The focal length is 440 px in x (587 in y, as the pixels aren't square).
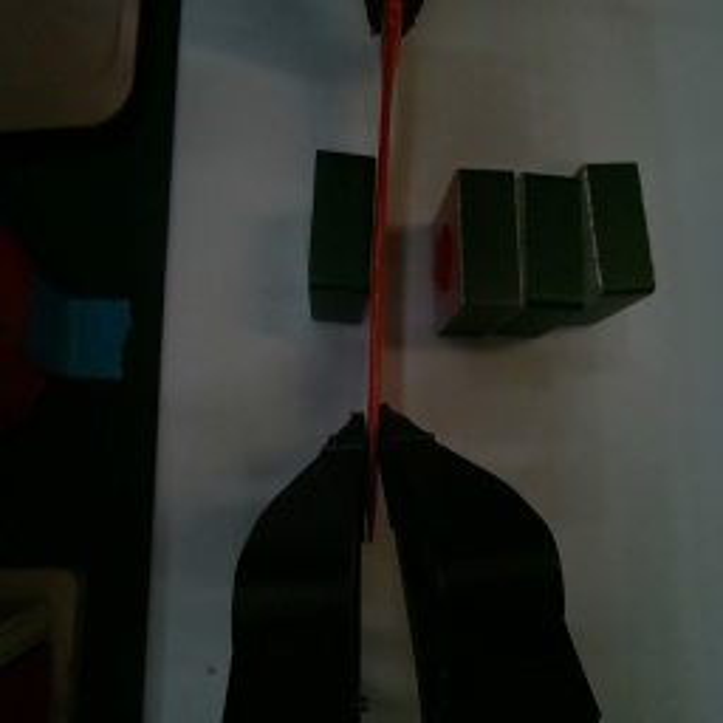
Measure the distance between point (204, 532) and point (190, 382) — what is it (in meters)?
0.041

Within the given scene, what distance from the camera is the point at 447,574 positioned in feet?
0.235

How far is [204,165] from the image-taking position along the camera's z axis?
0.174 meters

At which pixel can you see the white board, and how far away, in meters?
[241,368], 0.163 meters

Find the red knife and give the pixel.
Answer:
(385, 170)

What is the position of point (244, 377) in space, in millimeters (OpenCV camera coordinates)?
(-44, 4, 162)

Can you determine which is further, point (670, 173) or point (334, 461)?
point (670, 173)

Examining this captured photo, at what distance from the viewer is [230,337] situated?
16.4 centimetres

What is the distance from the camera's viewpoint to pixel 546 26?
19.2 centimetres

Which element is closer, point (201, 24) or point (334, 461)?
point (334, 461)

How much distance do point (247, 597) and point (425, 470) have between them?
44 mm

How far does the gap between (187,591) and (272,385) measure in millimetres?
62

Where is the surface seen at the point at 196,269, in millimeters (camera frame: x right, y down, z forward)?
(-65, -27, 168)

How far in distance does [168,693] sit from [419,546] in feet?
0.373

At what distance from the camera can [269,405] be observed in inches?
6.36

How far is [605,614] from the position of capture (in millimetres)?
159

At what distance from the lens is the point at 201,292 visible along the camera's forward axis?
0.167 meters

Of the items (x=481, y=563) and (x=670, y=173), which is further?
(x=670, y=173)

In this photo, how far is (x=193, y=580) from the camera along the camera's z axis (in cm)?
15.2
